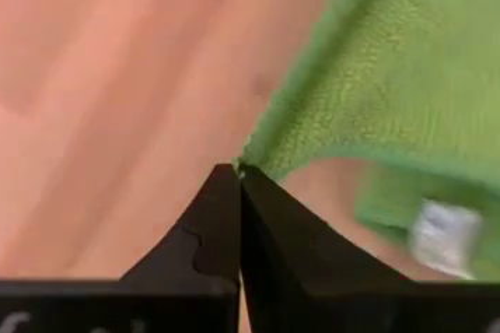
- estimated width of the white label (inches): 0.8
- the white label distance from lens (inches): 6.0
